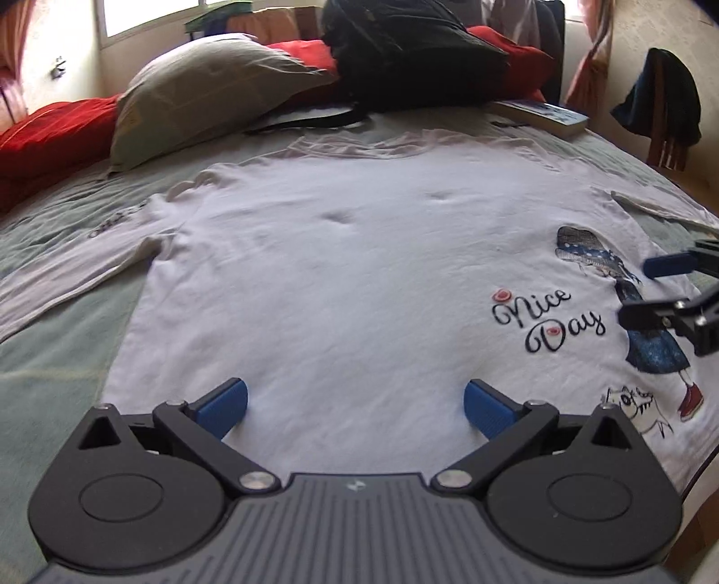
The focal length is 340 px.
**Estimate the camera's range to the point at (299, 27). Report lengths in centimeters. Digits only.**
128.1

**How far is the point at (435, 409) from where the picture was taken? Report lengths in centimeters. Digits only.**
14.2

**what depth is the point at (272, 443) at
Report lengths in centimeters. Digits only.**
13.1

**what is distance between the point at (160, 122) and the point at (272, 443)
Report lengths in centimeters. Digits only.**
59.3

